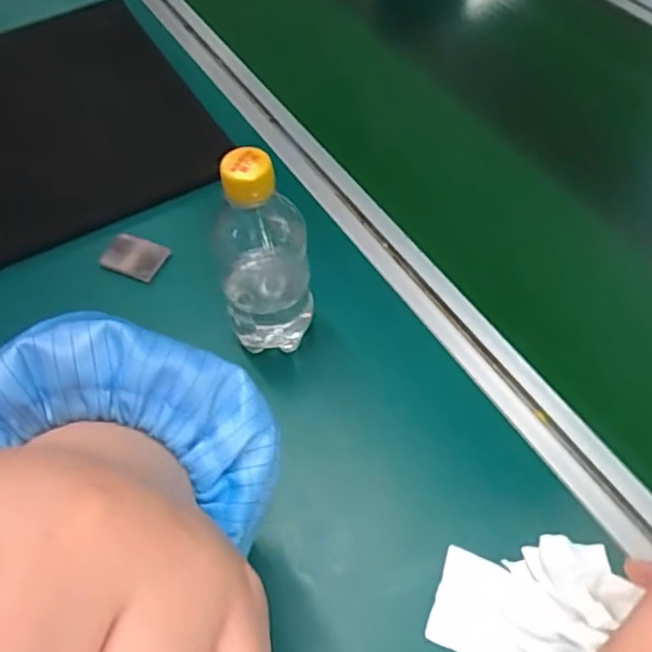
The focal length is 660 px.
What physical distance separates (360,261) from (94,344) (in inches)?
12.85

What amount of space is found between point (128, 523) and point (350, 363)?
373mm

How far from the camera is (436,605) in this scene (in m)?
0.381

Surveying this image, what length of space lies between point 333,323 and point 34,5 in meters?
0.715

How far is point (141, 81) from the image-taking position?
61.3 cm

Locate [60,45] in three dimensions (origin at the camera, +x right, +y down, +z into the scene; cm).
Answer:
(-28.0, -29.6, 68.7)

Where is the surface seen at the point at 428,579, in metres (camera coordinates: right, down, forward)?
(0.061, 0.150, 0.393)

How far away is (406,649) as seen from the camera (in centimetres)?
37.1

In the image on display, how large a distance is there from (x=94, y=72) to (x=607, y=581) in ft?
2.014

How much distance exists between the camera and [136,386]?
0.645ft

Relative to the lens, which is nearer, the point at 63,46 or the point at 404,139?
the point at 63,46

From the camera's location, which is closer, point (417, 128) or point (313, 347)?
point (313, 347)

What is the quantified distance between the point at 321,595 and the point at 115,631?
1.038 ft

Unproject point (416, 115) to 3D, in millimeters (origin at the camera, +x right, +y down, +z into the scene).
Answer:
(161, -378, 1177)

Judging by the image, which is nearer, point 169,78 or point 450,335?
point 450,335

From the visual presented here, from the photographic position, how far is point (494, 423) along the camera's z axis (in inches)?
18.05

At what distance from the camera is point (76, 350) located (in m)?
0.194

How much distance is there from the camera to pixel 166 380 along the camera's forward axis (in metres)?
0.198

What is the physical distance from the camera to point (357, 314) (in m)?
0.496

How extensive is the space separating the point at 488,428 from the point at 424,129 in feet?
2.720

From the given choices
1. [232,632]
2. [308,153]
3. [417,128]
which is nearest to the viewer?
[232,632]

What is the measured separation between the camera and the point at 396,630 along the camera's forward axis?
1.237 feet

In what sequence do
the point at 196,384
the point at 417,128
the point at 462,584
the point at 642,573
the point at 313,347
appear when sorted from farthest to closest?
1. the point at 417,128
2. the point at 313,347
3. the point at 462,584
4. the point at 642,573
5. the point at 196,384
